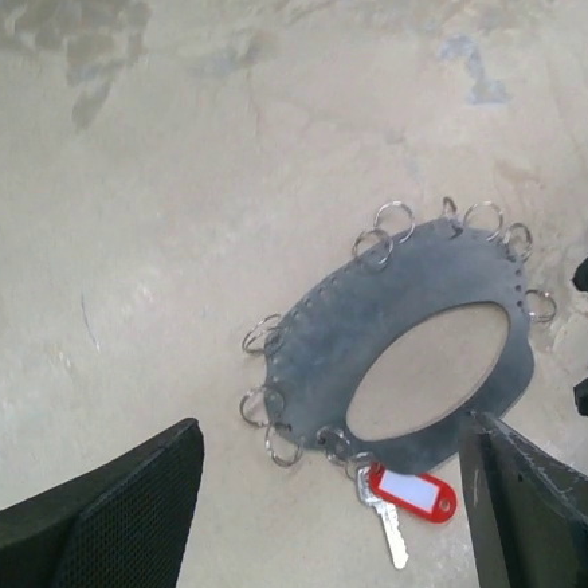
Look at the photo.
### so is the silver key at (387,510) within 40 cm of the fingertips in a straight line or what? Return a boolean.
true

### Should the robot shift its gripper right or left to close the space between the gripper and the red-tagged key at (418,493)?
right

